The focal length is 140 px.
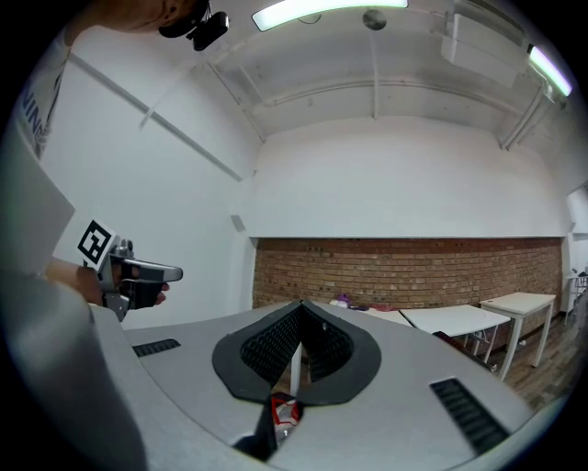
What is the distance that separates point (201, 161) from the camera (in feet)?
3.714

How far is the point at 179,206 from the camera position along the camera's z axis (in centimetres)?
97.9

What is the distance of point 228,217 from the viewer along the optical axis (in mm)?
1505

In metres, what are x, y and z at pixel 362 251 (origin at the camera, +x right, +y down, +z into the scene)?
(0.604, 0.156, 1.299)

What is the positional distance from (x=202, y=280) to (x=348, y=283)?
4.757 feet

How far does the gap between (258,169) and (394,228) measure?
182.8 centimetres

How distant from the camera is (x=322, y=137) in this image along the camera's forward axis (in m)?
1.582

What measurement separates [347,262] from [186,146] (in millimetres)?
1929

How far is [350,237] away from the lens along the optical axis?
124.4 cm

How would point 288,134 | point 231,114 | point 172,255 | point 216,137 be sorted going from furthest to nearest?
point 288,134, point 231,114, point 216,137, point 172,255

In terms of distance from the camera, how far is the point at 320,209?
4.564 ft

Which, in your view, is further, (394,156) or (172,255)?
(394,156)

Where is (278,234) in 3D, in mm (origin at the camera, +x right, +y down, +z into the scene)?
(-239, -17, 1498)

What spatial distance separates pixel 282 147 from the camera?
176.8cm

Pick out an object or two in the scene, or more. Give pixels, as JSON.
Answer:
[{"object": "red cap", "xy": [283, 408]}]

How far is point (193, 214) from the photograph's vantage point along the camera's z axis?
43.71 inches

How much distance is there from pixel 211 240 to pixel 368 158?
1.888 metres

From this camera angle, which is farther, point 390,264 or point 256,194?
point 256,194
